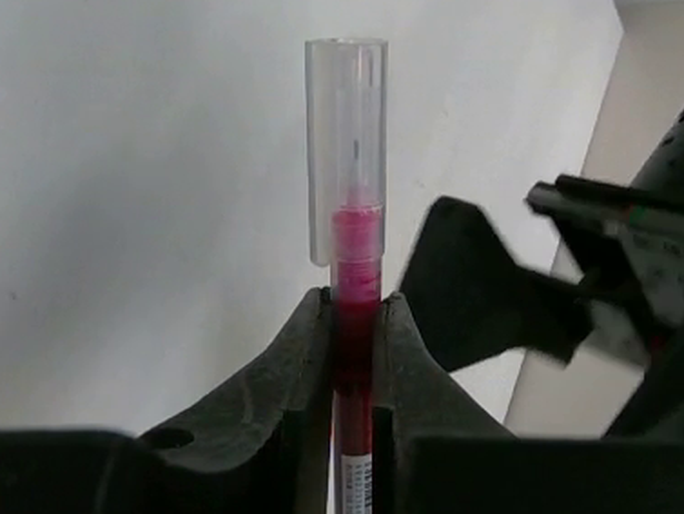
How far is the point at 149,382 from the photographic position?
386 mm

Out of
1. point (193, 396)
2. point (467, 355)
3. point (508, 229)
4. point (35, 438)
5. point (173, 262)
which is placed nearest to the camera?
point (35, 438)

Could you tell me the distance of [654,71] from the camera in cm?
83.6

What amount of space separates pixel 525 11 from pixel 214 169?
0.393 meters

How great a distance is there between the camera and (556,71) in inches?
28.42

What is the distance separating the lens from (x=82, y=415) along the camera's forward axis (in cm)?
35.8

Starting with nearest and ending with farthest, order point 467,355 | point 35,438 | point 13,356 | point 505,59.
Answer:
point 35,438 → point 467,355 → point 13,356 → point 505,59

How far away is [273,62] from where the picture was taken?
0.410 meters

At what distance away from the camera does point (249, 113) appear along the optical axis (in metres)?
0.404

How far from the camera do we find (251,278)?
0.431m

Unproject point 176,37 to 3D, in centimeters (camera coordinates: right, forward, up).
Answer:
(-8.3, 35.6, 11.0)

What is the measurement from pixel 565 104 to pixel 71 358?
591mm

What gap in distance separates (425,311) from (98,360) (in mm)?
189

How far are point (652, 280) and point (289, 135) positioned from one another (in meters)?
0.261

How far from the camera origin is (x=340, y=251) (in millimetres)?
131

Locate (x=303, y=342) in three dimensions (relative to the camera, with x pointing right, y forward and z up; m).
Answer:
(-0.006, 0.112, -0.013)

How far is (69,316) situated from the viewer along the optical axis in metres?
0.342

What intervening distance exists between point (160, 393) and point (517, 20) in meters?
0.460

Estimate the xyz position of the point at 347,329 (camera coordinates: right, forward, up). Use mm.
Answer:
(1, 130, -13)

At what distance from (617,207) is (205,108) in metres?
0.233

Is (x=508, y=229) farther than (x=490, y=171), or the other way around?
(x=508, y=229)

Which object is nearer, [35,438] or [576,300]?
[35,438]
